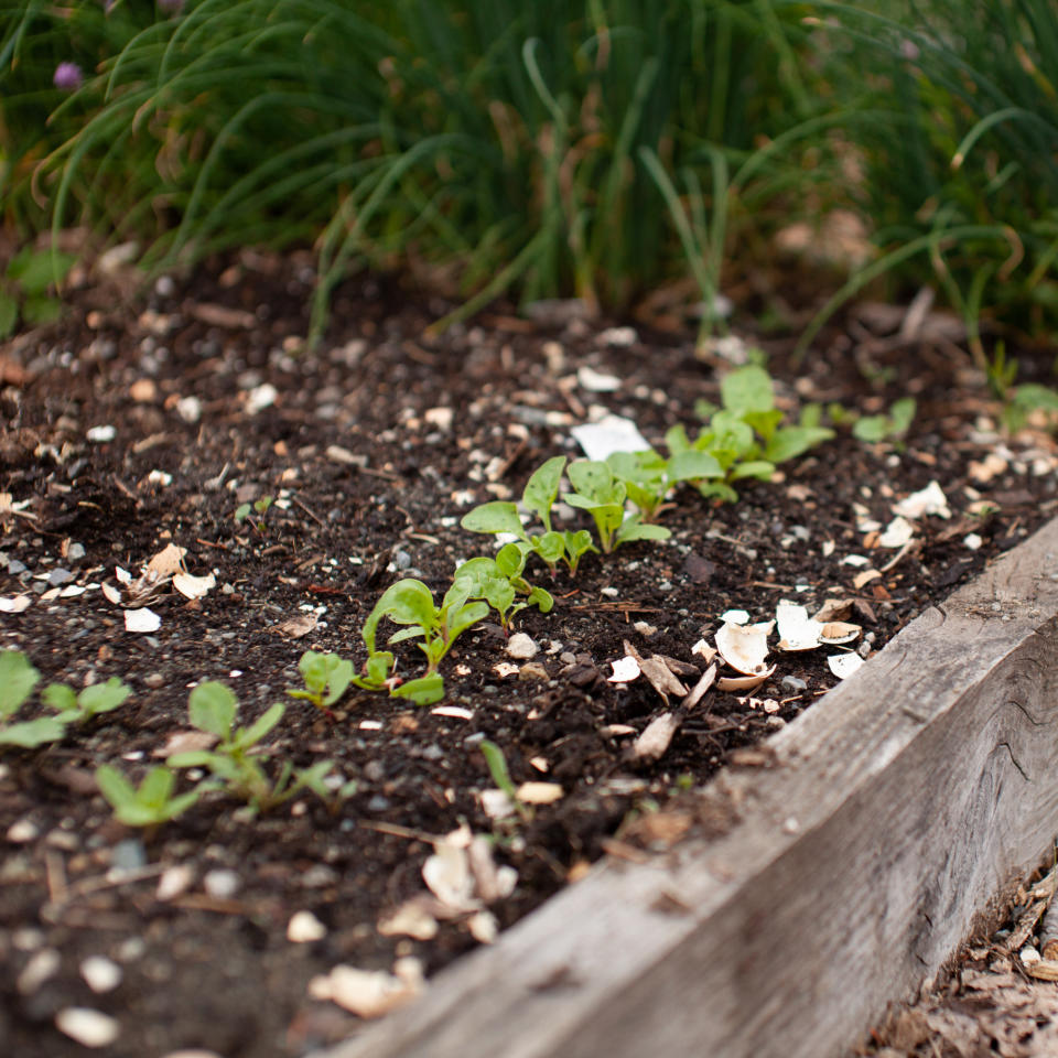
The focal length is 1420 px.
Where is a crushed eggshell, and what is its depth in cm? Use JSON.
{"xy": [608, 438], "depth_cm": 69.8}
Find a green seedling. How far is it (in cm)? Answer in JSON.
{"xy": [244, 751], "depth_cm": 48.0}
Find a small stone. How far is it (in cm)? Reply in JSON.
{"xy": [87, 1026], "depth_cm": 38.9}
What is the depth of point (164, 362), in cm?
74.3
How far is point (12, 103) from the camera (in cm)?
77.0
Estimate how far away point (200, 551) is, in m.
0.600
